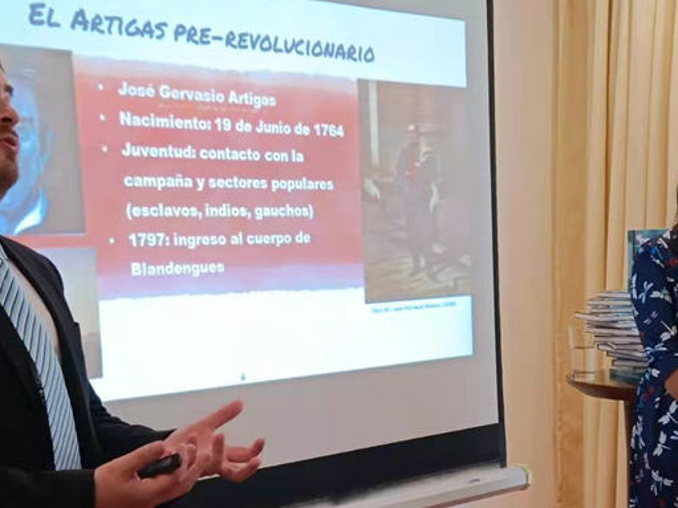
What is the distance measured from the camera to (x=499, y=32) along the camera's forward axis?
3029 millimetres

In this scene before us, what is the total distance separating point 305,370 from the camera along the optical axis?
1.87m

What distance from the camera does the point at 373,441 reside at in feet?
6.49

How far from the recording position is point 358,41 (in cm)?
197

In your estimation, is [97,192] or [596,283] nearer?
[97,192]

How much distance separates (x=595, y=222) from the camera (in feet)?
9.82

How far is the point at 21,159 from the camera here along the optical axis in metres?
1.58

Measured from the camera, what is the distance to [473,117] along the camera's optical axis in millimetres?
2208

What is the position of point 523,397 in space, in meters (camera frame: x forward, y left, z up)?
(3.05, -0.66, -0.51)

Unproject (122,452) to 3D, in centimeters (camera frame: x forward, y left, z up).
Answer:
(133, 34, -31)

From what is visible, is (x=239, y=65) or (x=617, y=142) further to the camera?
(x=617, y=142)

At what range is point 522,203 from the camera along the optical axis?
3.08m

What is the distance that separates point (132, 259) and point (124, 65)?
0.37m

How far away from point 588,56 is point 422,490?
5.94 ft

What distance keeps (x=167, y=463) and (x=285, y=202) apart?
2.87 feet

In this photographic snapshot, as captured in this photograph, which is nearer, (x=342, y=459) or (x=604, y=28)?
(x=342, y=459)

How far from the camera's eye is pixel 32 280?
127 cm

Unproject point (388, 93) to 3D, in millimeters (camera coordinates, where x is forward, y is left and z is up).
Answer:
(2018, -114, 371)

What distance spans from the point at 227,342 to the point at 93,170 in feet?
1.40

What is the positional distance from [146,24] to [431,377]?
1.03 meters

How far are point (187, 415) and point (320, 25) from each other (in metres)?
0.88
